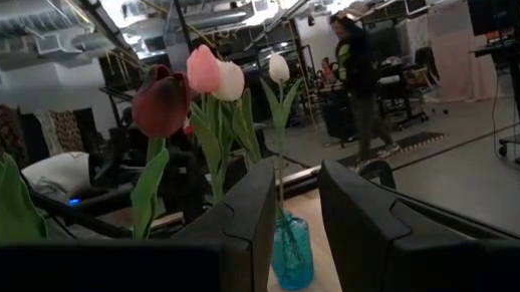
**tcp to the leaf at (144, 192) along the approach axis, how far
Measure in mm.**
94

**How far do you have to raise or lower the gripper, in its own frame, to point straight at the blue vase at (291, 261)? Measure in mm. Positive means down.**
273

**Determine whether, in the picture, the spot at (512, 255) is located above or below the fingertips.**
below

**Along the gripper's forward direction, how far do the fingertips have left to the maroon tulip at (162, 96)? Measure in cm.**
9.8

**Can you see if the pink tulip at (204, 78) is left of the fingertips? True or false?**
true

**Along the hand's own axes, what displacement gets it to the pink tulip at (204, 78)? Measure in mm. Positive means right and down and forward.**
[-81, 30, 248]

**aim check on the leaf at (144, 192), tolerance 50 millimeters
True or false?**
false

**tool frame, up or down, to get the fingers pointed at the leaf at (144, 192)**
down

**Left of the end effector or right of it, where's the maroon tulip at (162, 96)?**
left

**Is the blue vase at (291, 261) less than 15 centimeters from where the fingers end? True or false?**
false

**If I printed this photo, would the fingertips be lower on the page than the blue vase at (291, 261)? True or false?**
false

